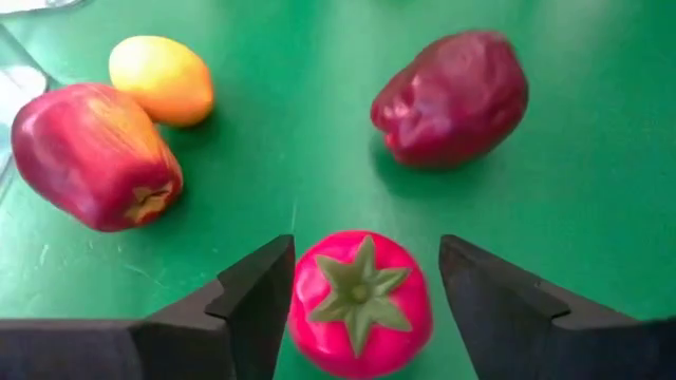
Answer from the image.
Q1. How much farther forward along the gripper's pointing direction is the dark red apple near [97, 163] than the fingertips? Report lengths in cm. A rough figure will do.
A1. That'd be 8 cm.

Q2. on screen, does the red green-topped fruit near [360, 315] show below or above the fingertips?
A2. The red green-topped fruit near [360, 315] appears below the fingertips in the picture.

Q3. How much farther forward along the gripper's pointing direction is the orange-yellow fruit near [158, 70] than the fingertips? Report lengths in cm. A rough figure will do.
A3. That'd be 14 cm.

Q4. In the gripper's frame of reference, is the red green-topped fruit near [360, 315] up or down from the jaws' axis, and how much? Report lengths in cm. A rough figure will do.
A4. The gripper's vertical error to the red green-topped fruit near [360, 315], expressed in its own frame, is 4 cm down.

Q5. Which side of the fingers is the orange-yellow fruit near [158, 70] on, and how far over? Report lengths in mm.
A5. 128 mm left to line up with the orange-yellow fruit near [158, 70].

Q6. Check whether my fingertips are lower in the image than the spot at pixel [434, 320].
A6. No.

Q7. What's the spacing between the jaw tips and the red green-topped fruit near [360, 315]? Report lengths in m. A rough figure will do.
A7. About 0.04 m.

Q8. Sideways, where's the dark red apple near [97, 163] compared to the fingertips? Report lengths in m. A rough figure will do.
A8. Around 0.14 m left.

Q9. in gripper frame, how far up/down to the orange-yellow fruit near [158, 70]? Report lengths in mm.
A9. The gripper's vertical error to the orange-yellow fruit near [158, 70], expressed in its own frame, is 55 mm up.

